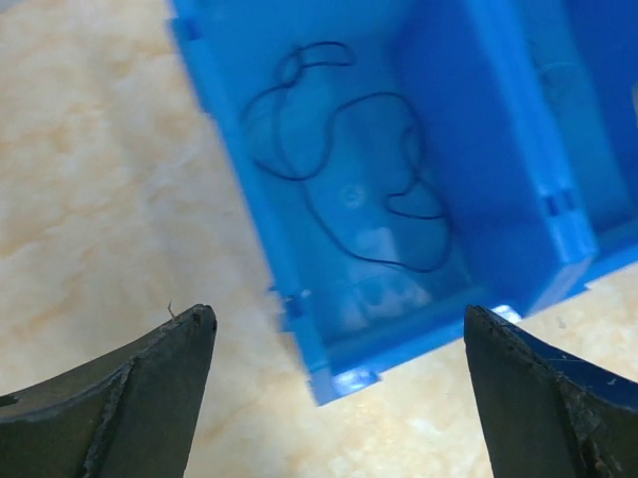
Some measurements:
tcp to the blue bin at (497, 79) along the approach axis, how far
Round it.
=> 0.14 m.
The gripper must shift which way to line up with the blue bin at (497, 79), left or right?
=> Right.
